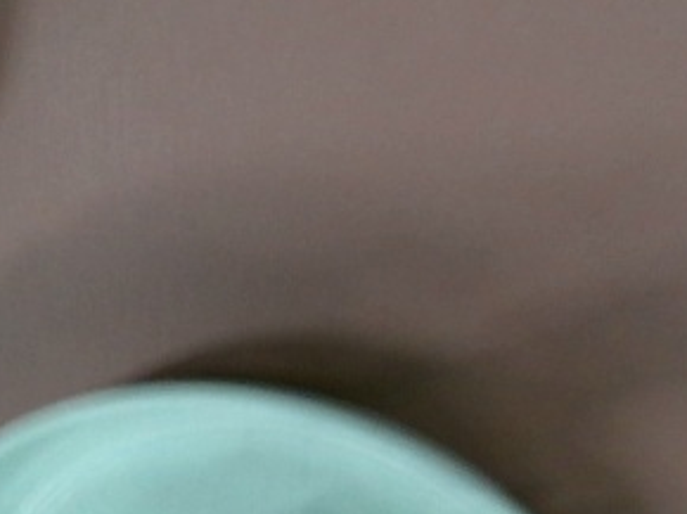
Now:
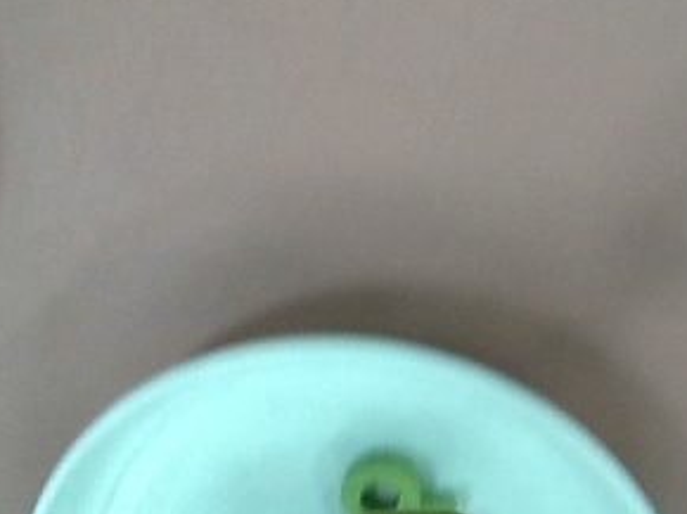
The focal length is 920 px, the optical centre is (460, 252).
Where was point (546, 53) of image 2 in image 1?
out of view
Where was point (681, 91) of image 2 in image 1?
out of view
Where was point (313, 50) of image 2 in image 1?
out of view
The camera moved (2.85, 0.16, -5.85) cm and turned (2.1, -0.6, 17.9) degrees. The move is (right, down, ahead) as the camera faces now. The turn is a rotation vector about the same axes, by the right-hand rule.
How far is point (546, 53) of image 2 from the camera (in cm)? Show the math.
In image 1: out of view, so can't triangulate
Depth: about 24.1 cm
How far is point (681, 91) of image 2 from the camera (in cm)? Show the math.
In image 1: out of view, so can't triangulate
Depth: about 24.2 cm
